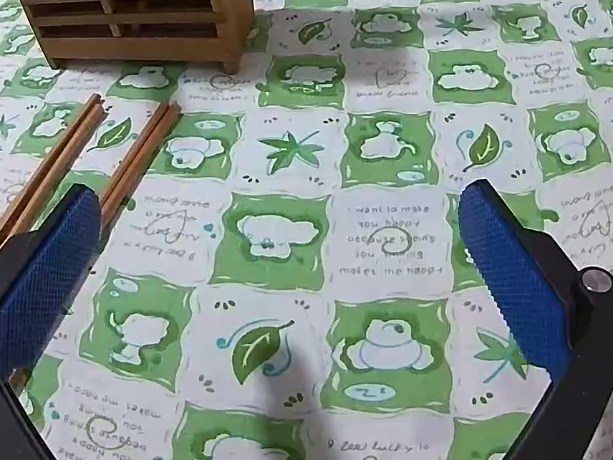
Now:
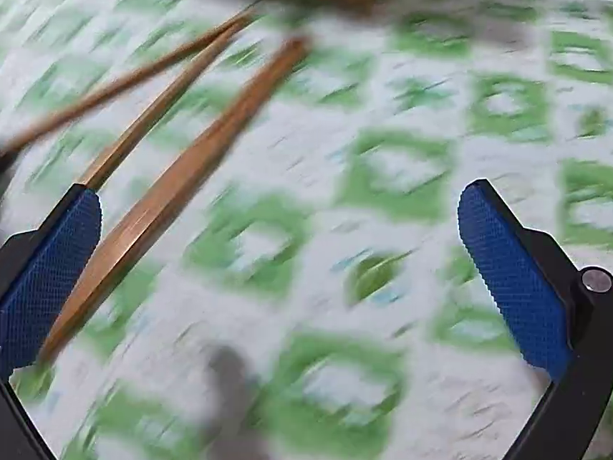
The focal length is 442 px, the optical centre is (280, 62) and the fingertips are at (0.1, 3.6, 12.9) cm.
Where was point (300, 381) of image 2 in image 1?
[202, 458]
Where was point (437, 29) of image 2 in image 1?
[308, 74]
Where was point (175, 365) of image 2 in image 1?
[88, 451]
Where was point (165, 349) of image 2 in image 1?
[77, 437]
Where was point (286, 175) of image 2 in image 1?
[163, 255]
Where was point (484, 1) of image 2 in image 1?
[359, 32]
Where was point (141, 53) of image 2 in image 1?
[23, 142]
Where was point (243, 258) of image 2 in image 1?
[130, 345]
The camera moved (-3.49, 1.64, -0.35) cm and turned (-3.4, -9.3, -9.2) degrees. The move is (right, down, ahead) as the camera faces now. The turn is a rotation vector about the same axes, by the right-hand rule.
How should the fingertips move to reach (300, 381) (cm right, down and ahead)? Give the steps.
Same point in image 1: (202, 458)
Lens distortion: too large to triangulate
Depth by eye ~ 11.5 cm
Right of the camera ~ 0.7 cm
Down from the camera ~ 10.3 cm
Offset = (right, down, depth) - fingertips = (0.7, 10.3, 11.5) - (0.1, 3.6, 12.9) = (0.6, 6.7, -1.4) cm
Between the fingers? no
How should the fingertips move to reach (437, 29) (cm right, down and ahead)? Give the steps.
Same point in image 1: (308, 74)
Lens distortion: too large to triangulate
Depth by eye ~ 24.2 cm
Right of the camera ~ 9.0 cm
Down from the camera ~ -1.9 cm
Offset = (right, down, depth) - fingertips = (9.0, -1.9, 24.2) - (0.1, 3.6, 12.9) = (8.9, -5.5, 11.3) cm
Between the fingers? no
